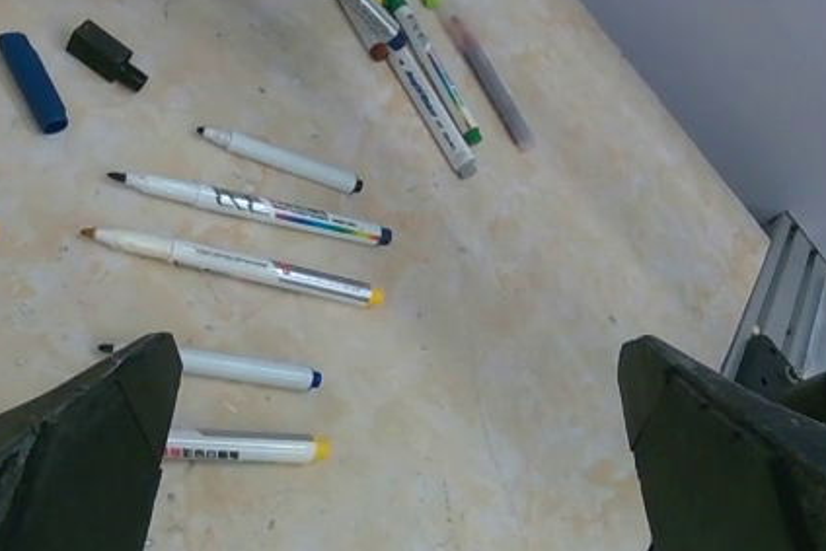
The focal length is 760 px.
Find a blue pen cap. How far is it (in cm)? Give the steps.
Position in the image: (24, 63)
Edge pixels: (10, 34), (58, 132)
Apparent size = √((58 − 10)² + (132 − 34)²) = 109 px
Physical size ≈ 4.3 cm
Depth = focal length × physical size / apparent size = 760 × 4.3 / 109 = 30.0 cm
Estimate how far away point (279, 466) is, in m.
0.289
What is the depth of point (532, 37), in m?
0.588
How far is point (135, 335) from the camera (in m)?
0.279
